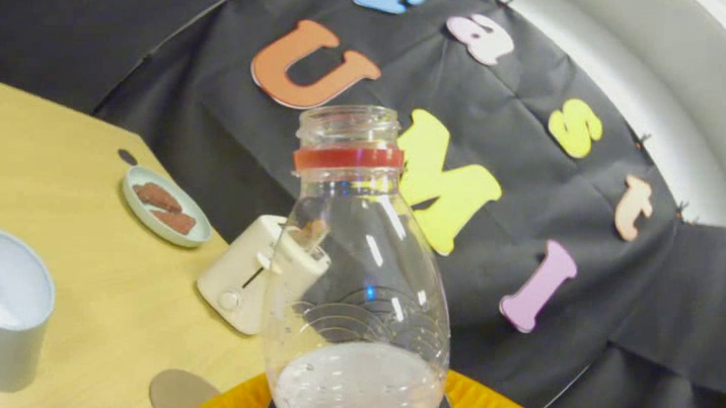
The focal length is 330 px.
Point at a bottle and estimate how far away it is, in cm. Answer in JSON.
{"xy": [355, 305], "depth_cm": 8.8}
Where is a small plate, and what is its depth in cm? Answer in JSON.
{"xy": [139, 175], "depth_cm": 56.4}
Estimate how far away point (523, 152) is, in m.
0.894
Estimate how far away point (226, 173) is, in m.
0.788
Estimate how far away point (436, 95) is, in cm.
87.7
